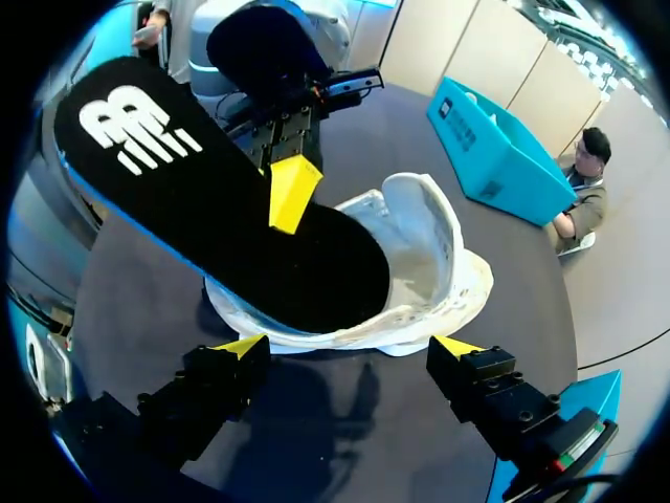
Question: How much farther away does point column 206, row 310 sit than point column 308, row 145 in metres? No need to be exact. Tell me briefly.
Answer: Roughly 0.08 metres farther from the camera.

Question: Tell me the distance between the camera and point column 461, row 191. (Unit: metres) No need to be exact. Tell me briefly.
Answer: Close to 0.37 metres.

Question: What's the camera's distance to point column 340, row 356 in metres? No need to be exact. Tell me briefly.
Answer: Around 0.20 metres.

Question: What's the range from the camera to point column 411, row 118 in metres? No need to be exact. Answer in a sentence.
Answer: I'd estimate 0.48 metres.

